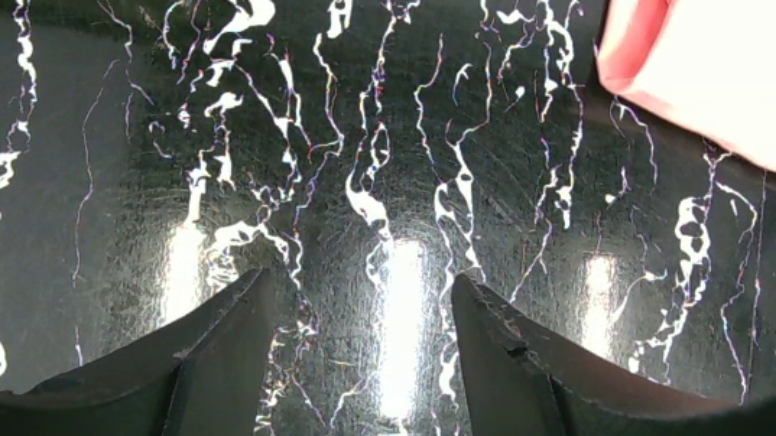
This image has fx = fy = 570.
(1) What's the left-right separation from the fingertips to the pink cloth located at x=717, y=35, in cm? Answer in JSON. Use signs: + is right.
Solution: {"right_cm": 20.7}
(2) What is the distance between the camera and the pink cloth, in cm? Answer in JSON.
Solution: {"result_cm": 33.3}
